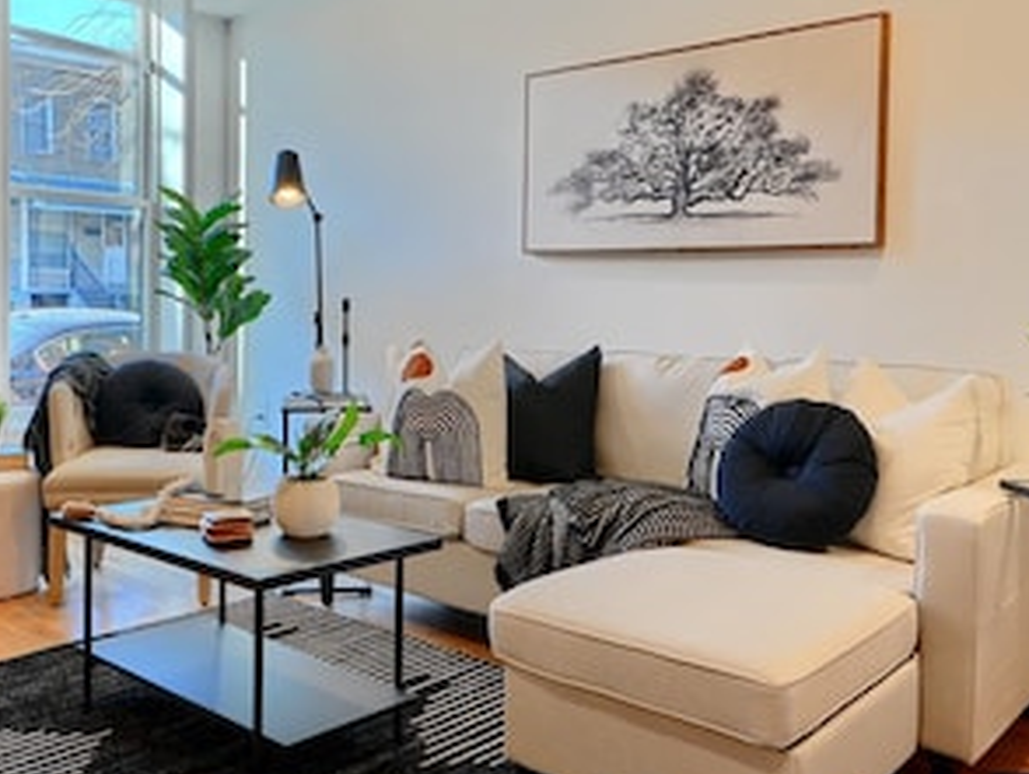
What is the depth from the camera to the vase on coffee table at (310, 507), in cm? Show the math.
Opposite edges: (272, 507), (339, 507)
Physical size parallel to the image plane ≈ 15.7 cm
Size in the image = 339 - 272 = 67 px
Focal length ≈ 1050 px
Distance from the camera = focal length × physical size / size in the image = 1050 × 15.7 / 67 = 246.0 cm
